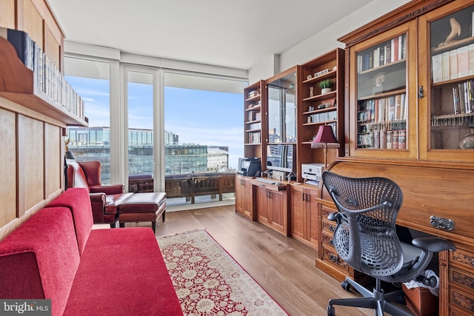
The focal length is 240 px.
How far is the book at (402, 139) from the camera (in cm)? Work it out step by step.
Edge pixels: (402, 129), (402, 149)
Physical span ≈ 15.4 cm
Span in pixels = 149 - 129 = 20 px
Depth = focal length · physical span / span in pixels = 240 · 15.4 / 20 = 184.8 cm
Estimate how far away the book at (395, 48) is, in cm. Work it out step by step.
Edge pixels: (395, 37), (395, 61)
Physical span ≈ 19.7 cm
Span in pixels = 61 - 37 = 24 px
Depth = focal length · physical span / span in pixels = 240 · 19.7 / 24 = 197.0 cm
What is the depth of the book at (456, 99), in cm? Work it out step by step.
Edge pixels: (455, 87), (457, 113)
Physical span ≈ 18.2 cm
Span in pixels = √((457 - 455)² + (113 - 87)²) = 26 px
Depth = focal length · physical span / span in pixels = 240 · 18.2 / 26 = 168.0 cm
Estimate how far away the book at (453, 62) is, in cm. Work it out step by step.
Edge pixels: (453, 50), (454, 79)
Physical span ≈ 19.8 cm
Span in pixels = √((454 - 453)² + (79 - 50)²) = 29 px
Depth = focal length · physical span / span in pixels = 240 · 19.8 / 29 = 163.9 cm
